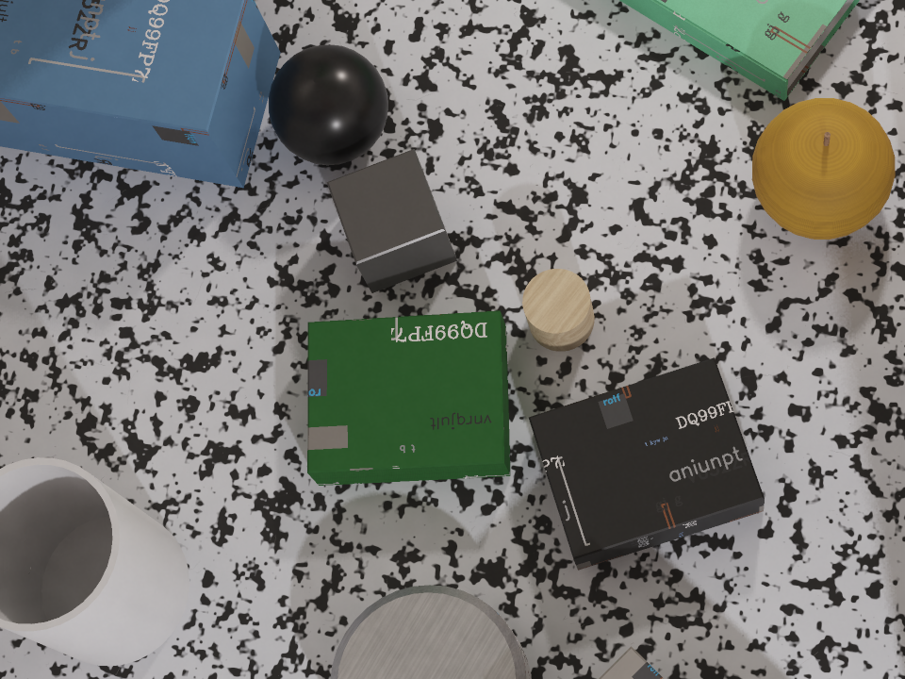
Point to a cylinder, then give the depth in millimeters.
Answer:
[558,309], 865 millimeters

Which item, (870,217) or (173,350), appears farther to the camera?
(173,350)

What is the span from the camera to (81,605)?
2.535 feet

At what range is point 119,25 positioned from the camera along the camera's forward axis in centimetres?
89.0

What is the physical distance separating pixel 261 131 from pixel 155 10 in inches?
3.35

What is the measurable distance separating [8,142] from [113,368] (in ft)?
0.425

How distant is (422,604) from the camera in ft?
2.715

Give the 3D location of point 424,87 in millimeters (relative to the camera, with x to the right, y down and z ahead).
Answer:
(-14, -123, 937)

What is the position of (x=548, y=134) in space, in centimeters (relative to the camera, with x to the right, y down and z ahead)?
(4.6, -9.8, 92.1)

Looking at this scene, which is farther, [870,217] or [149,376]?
[149,376]

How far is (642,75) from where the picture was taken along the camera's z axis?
36.37 inches

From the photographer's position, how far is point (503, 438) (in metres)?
0.853

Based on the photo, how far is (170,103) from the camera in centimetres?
87.5

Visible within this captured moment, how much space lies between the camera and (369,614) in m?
0.830

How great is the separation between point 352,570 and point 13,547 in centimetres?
15.1

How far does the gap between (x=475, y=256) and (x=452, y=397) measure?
0.267ft

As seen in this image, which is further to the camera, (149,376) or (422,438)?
(149,376)

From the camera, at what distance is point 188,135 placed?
879mm
